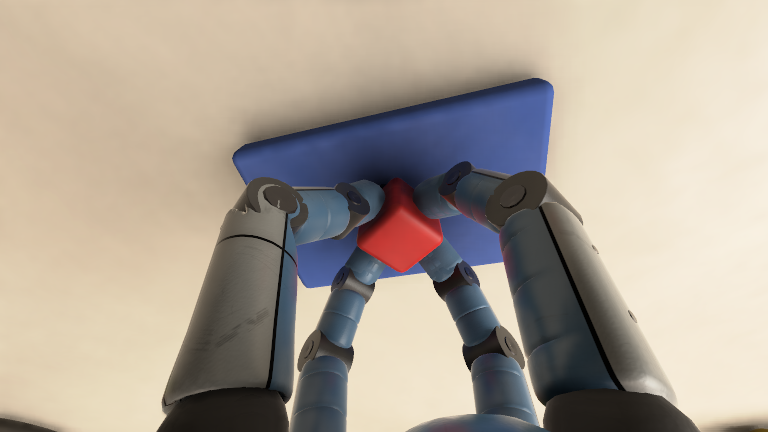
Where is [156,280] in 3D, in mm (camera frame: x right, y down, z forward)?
(-174, 49, 212)

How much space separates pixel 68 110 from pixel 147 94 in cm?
4.6

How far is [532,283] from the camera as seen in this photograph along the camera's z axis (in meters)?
0.054

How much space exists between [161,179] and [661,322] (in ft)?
1.222

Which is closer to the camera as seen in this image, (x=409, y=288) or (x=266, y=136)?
(x=266, y=136)

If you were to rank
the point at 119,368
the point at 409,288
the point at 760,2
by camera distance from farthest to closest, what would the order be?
the point at 119,368 → the point at 409,288 → the point at 760,2

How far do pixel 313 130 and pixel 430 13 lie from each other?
7.0 cm

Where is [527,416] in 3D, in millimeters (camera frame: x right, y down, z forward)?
(46, 64, 88)

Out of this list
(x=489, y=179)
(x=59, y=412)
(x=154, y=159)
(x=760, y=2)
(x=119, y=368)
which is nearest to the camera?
(x=489, y=179)

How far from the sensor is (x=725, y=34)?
114 mm

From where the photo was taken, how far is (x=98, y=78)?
13.1 centimetres

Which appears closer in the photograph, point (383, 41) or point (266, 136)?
point (383, 41)

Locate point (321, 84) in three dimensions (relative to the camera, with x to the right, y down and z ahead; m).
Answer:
(-0.029, -0.062, 0.130)

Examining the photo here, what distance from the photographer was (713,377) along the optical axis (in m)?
0.267

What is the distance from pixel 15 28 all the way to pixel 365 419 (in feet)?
1.419

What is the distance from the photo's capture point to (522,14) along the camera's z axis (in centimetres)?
11.2

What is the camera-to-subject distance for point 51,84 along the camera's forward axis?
0.133m

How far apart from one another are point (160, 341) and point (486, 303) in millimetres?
302

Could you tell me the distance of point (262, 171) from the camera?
13.7cm

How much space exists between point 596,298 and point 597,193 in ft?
0.471

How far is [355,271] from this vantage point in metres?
0.134

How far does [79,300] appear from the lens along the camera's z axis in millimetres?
230

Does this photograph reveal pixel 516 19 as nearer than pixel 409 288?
Yes
